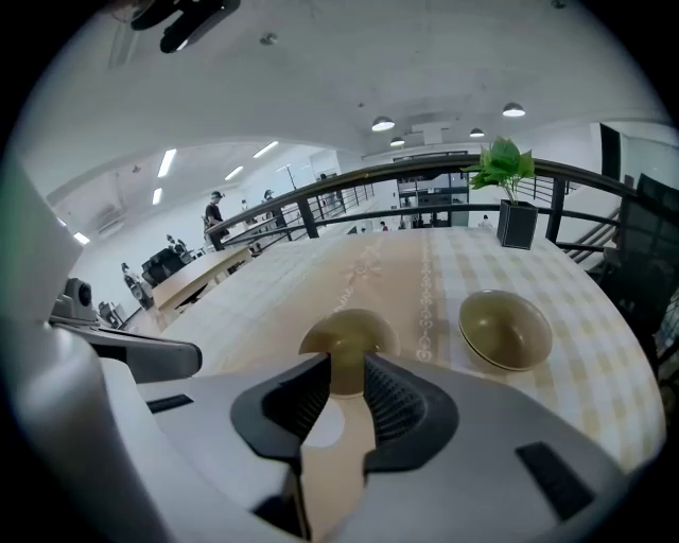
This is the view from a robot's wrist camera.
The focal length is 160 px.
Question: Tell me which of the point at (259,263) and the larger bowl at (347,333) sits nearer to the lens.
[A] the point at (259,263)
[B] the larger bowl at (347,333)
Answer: B

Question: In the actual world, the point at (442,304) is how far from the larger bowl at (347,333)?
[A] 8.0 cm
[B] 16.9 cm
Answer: B

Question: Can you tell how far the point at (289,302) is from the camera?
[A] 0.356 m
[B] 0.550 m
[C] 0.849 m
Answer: A

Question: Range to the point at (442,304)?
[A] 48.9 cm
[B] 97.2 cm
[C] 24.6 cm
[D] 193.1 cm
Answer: C

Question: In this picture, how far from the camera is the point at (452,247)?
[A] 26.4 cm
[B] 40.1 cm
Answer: B

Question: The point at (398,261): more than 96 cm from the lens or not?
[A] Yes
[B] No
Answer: B

